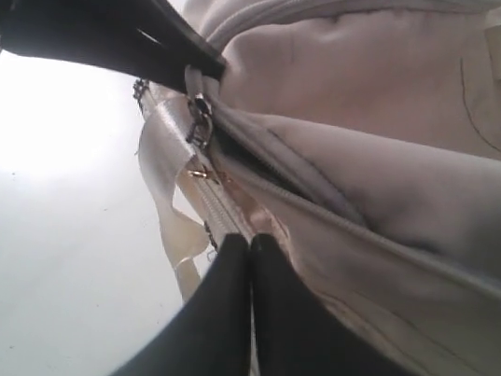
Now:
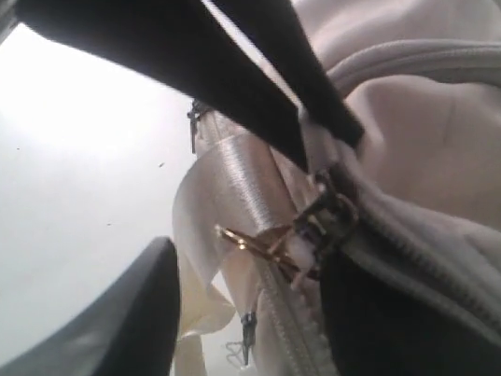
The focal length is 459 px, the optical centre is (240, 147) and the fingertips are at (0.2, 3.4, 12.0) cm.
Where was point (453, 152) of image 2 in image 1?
[299, 68]
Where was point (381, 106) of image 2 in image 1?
[245, 50]
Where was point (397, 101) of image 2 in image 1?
[256, 44]
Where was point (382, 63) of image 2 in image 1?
[244, 22]
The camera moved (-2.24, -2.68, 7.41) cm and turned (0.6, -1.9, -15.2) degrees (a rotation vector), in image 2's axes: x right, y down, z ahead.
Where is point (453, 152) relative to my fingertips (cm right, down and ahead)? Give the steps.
In image 1: (299, 68)
Lens distortion: small
Without the rotation = (299, 68) rotated by (-0.6, 1.9, 15.2) degrees = (332, 93)
Parallax in x = 332 - 453 = -121 px
Pixels from centre = 332 - 240 = 92 px
Depth = (focal length * move right - pixels from centre * move ahead) / parallax = (459 * (-2.24) - 92 * 7.41) / (-121) = (-1028.16 - 681.72) / (-121) = -1709.88 / (-121) = 14.1 cm
Right of the camera = (x - centre x) * depth / focal length = (453 - 240) * 14.1 / 459 = 6.5 cm
Down from the camera = (y - centre y) * depth / focal length = (152 - 147) * 14.1 / 459 = 0.2 cm
Offset = (right, down, depth) - fingertips = (6.5, 0.2, 14.1) - (0.2, 3.4, 12.0) = (6.3, -3.2, 2.1) cm
Between the fingers? no
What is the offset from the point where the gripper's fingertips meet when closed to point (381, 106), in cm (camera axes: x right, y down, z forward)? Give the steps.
In image 1: (245, 50)
Lens distortion: small
Without the rotation = (245, 50) rotated by (-0.6, 1.9, 15.2) degrees = (285, 61)
Parallax in x = 285 - 381 = -96 px
Pixels from centre = 285 - 240 = 45 px
Depth = (focal length * move right - pixels from centre * move ahead) / parallax = (459 * (-2.24) - 45 * 7.41) / (-96) = (-1028.16 - 333.45) / (-96) = -1361.61 / (-96) = 14.2 cm
Right of the camera = (x - centre x) * depth / focal length = (381 - 240) * 14.2 / 459 = 4.4 cm
Down from the camera = (y - centre y) * depth / focal length = (106 - 147) * 14.2 / 459 = -1.3 cm
Offset = (right, down, depth) - fingertips = (4.4, -1.3, 14.2) - (0.2, 3.4, 12.0) = (4.2, -4.7, 2.2) cm
Between the fingers? no
